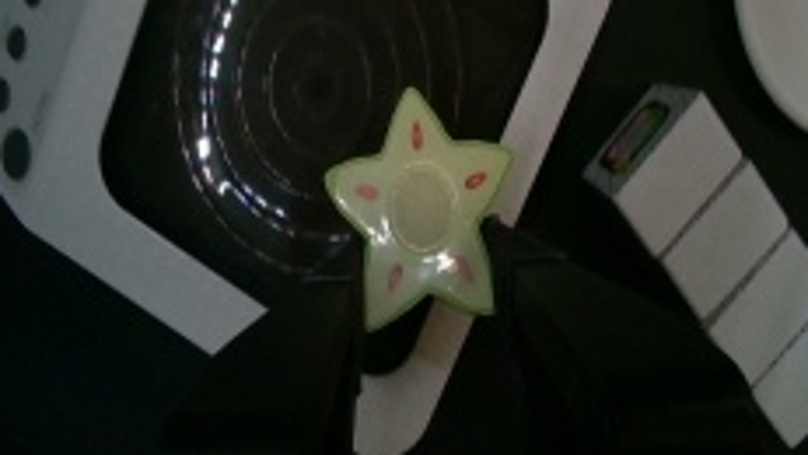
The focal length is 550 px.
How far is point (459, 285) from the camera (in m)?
0.13
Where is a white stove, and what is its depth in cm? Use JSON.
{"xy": [313, 33], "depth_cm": 20.0}
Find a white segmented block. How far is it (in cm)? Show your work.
Location: (718, 253)
Opposite edges: (699, 217), (751, 264)
Size in the image = sqrt((751 - 699)**2 + (264 - 217)**2) = 70 px
Real size ~ 2.1 cm
Depth = focal length * real size / size in the image = 550 * 2.1 / 70 = 16.5 cm
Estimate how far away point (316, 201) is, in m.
0.21
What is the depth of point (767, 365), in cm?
17.7
